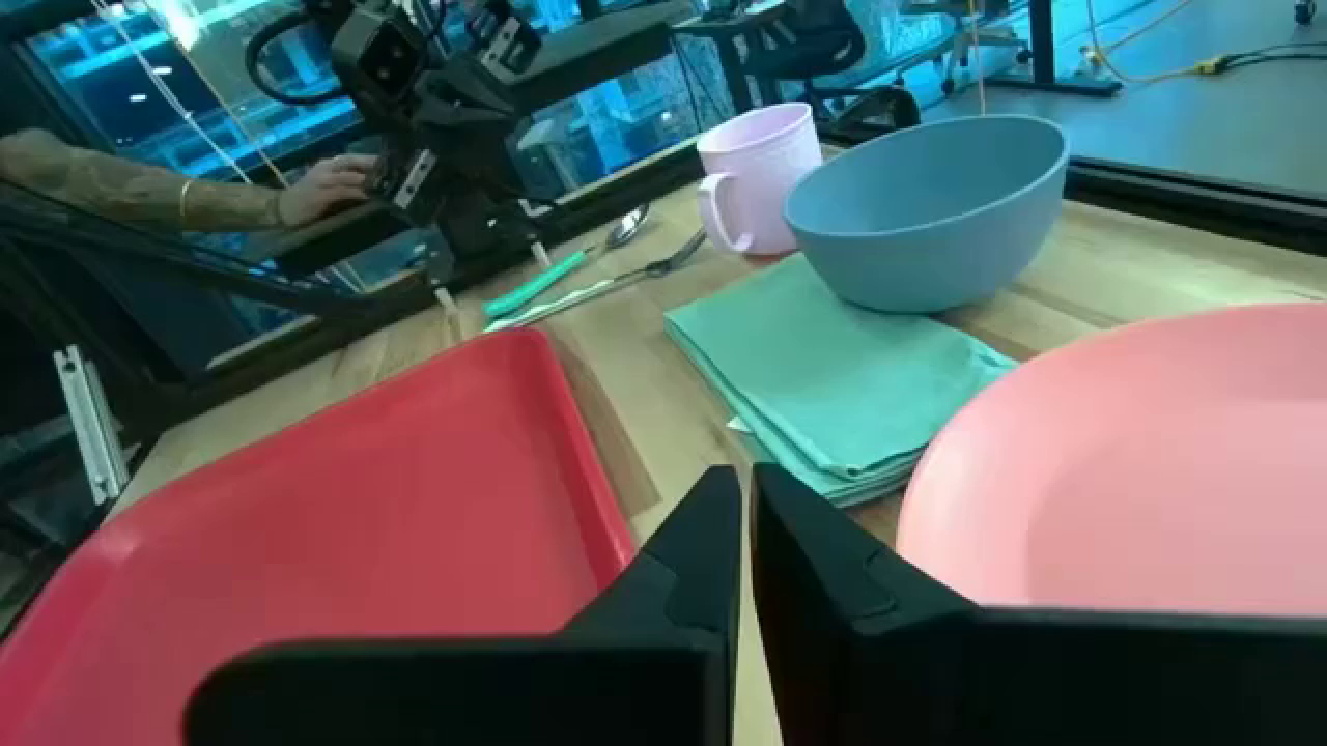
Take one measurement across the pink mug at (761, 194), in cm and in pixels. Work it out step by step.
Physical size ≈ 11.1 cm
Endpoints: (758, 107), (763, 252)
Size in pixels = sqrt((763 - 758)^2 + (252 - 107)^2) = 145 px
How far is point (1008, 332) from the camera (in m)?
0.336
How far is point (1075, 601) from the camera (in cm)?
21.1
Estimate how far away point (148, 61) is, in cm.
303.6
